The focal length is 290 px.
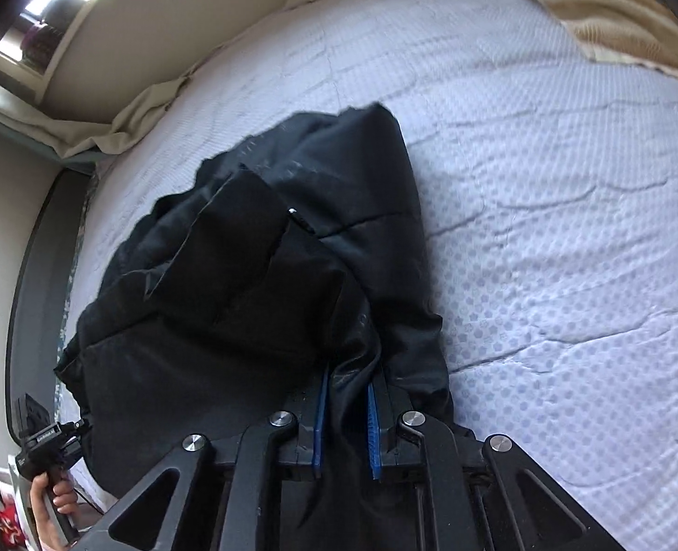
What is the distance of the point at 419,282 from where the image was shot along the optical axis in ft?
0.400

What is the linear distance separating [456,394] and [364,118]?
0.148 m

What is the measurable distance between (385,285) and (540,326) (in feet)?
0.246

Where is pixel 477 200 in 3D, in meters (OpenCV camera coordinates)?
(0.076, -0.043, 0.142)

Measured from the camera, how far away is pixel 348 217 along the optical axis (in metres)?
0.127

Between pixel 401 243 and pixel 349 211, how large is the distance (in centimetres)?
2.7

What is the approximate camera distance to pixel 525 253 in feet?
0.396

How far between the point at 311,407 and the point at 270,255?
0.058 meters

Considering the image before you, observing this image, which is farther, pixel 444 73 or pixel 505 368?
pixel 444 73

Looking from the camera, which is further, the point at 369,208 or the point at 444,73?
the point at 444,73

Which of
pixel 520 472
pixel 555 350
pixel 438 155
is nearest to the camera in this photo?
pixel 520 472

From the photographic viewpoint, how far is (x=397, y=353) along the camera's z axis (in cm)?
11.0

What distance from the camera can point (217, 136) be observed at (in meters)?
0.361

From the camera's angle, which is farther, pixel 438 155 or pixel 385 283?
pixel 438 155

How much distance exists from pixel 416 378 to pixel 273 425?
0.194 ft

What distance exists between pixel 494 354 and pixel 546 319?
0.030m

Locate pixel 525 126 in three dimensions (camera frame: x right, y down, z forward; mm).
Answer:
(118, -98, 138)

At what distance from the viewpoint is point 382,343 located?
11.3 cm

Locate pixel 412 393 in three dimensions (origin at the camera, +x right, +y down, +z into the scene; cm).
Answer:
(2.8, 4.5, 10.0)

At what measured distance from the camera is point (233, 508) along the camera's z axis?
42mm

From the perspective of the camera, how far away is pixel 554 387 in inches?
3.63

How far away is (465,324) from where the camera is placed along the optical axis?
126mm

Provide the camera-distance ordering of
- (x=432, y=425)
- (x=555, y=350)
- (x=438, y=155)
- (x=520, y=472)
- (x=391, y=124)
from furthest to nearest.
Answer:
1. (x=438, y=155)
2. (x=391, y=124)
3. (x=555, y=350)
4. (x=432, y=425)
5. (x=520, y=472)
